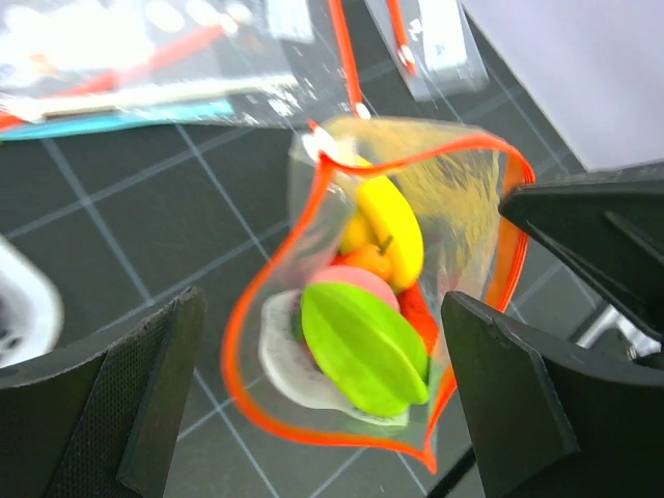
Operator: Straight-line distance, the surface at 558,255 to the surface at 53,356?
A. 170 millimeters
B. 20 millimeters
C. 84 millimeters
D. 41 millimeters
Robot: A
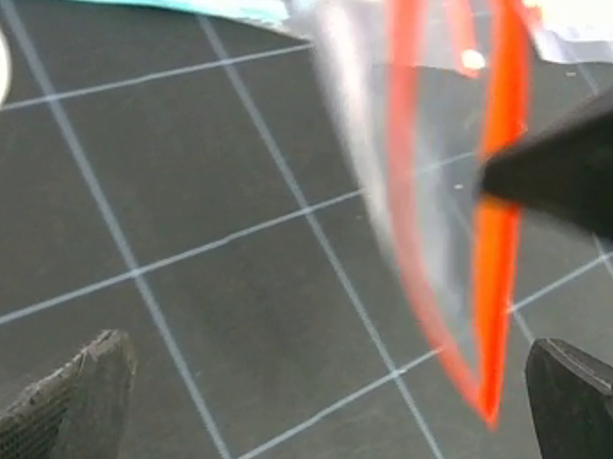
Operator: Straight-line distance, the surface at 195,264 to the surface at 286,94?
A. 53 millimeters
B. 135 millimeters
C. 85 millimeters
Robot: B
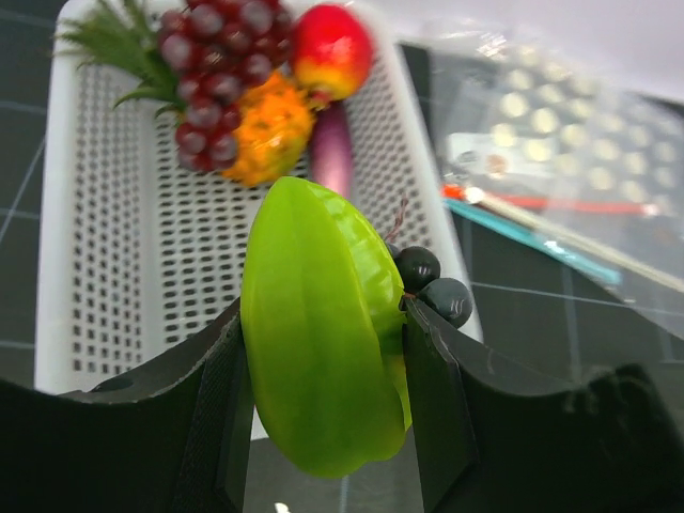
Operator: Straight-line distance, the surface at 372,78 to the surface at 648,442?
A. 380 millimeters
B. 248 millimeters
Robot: A
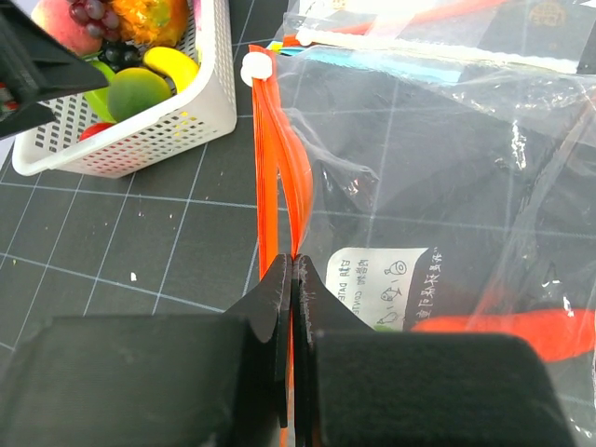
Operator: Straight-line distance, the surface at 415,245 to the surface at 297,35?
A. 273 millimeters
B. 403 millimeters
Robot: A
